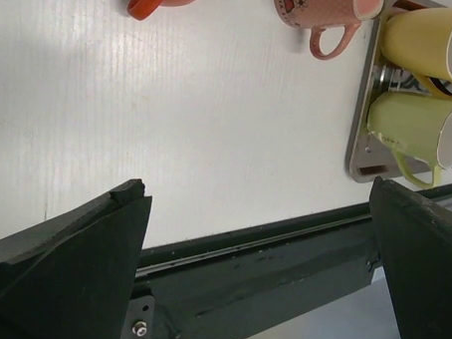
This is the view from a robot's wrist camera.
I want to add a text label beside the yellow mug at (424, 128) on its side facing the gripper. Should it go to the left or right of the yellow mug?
Left.
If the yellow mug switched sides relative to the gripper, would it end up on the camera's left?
Yes.
